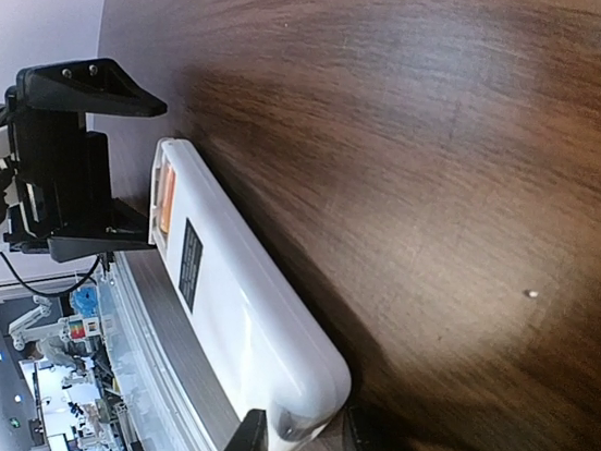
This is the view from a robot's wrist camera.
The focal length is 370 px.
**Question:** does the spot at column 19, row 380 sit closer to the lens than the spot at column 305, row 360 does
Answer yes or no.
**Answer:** No.

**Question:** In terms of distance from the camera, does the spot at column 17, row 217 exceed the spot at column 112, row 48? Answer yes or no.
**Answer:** No.

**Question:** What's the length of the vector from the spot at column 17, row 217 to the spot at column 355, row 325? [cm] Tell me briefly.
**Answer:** 23.6 centimeters

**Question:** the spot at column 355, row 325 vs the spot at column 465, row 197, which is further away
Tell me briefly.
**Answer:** The spot at column 355, row 325.

